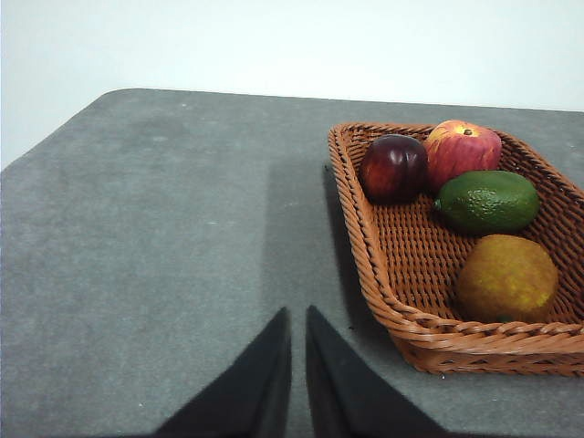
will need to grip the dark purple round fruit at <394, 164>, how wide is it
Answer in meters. Probably around 0.060 m.
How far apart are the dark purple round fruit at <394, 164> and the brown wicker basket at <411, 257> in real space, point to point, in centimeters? That's roughly 8.8 cm.
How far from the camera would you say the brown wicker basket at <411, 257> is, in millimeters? 328 mm, roughly.
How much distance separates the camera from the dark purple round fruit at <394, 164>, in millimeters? Close to 366 mm.
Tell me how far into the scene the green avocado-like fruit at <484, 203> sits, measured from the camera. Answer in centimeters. That's 33.3 cm.
